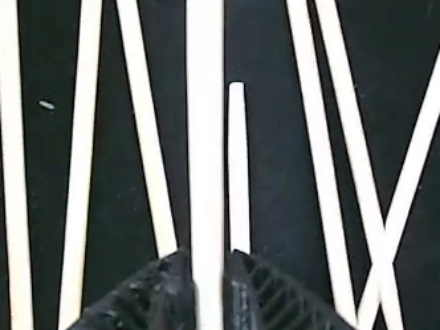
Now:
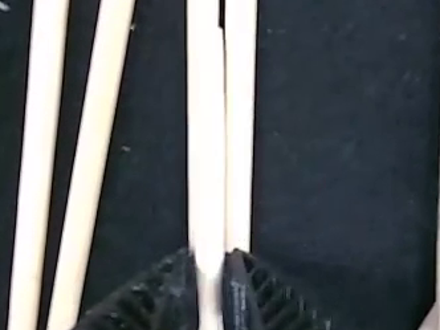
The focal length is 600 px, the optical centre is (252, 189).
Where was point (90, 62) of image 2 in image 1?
[106, 132]
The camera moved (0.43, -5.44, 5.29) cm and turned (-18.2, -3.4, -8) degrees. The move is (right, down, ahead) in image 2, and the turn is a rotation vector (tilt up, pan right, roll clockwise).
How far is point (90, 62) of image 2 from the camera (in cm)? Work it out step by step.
In image 1: (106, 132)
Lens distortion: small
With the camera's turn undone = (106, 132) rotated by (18.2, 3.4, 8) degrees = (156, -91)
Parallax in y = -91 − 62 = -153 px
Pixels from centre = -91 − 189 = -280 px
Depth = (focal length × move down − pixels from centre × move ahead) ÷ parallax = (600 × (-5.44) − (-280) × 5.29) ÷ (-153) = (-3264 − (-1481.2)) ÷ (-153) = -1782.8 ÷ (-153) = 11.7 cm
